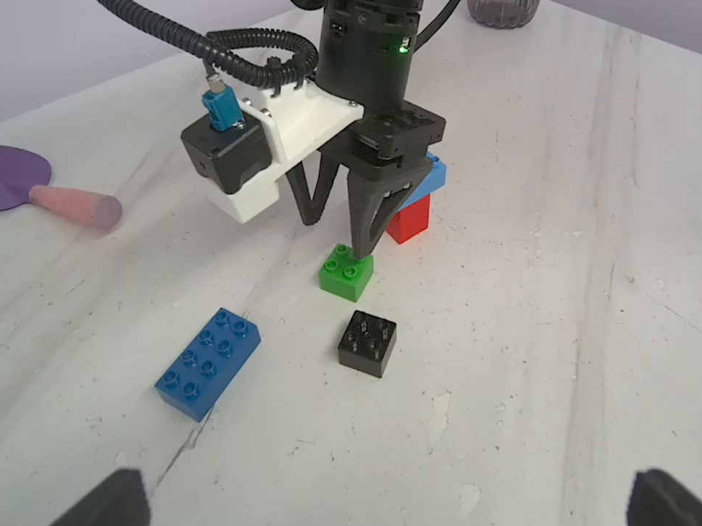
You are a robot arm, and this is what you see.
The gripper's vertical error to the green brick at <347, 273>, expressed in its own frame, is 4.6 inches down.
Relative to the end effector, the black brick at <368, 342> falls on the left.
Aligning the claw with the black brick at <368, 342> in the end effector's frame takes 0.8 inches left and 5.3 inches down.
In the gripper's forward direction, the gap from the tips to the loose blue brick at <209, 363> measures 7.3 inches.
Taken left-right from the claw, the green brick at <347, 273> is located 1.5 inches left.
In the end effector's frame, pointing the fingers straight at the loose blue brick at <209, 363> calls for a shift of 4.9 inches left and 5.4 inches down.
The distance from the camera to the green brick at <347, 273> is 14.9 inches.
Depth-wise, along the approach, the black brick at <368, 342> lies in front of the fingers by 8.0 inches.
